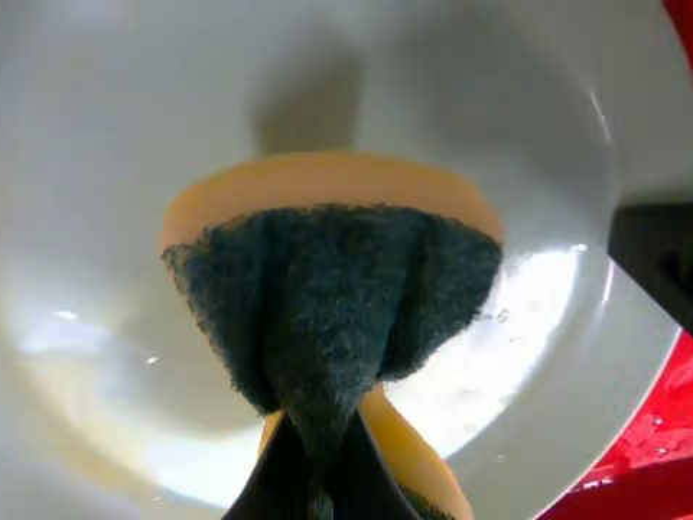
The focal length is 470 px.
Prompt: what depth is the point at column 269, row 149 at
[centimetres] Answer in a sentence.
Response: The point at column 269, row 149 sits 10.0 cm from the camera.

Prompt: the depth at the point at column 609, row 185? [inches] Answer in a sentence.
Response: The point at column 609, row 185 is at a depth of 5.2 in.

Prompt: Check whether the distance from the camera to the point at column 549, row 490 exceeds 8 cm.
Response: Yes

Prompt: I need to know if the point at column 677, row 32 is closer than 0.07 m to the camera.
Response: No

